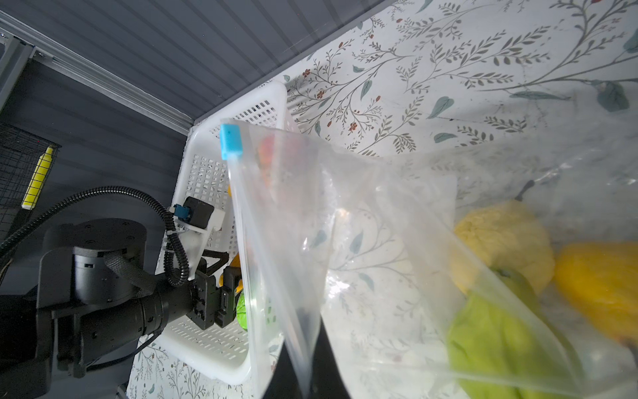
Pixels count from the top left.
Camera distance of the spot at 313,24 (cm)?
45.3 centimetres or so.
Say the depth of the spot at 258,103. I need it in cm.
Looks like 35.2 centimetres.
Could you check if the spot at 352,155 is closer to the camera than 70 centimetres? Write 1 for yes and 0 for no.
1
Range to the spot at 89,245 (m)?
It's 0.186 metres away.
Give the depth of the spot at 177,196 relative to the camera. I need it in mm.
It's roughly 420 millimetres from the lens.
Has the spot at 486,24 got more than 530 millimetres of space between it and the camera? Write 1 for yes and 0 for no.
0
